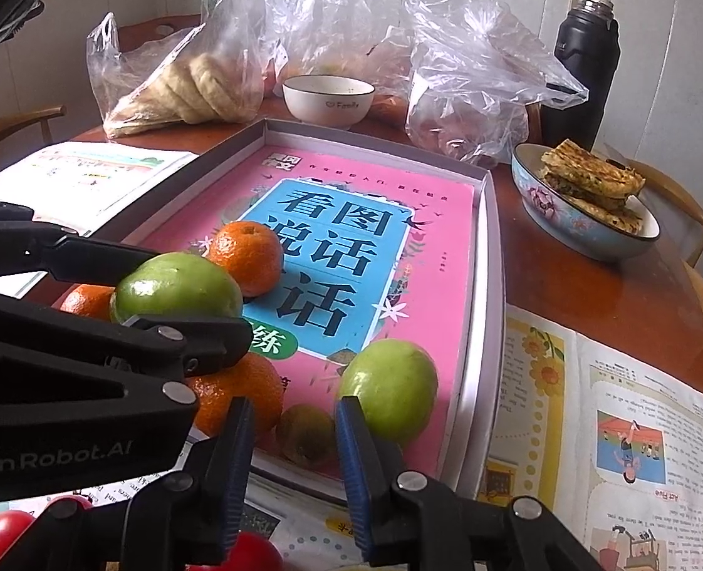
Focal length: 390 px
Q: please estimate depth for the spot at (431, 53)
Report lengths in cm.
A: 38.3 centimetres
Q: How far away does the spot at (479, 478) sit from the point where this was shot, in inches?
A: 4.6 inches
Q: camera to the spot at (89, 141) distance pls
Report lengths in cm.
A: 40.4 centimetres
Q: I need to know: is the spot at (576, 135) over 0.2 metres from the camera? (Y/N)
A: Y
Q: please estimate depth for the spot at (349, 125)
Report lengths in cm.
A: 44.8 centimetres
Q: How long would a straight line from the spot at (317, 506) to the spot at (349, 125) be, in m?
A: 0.423 metres
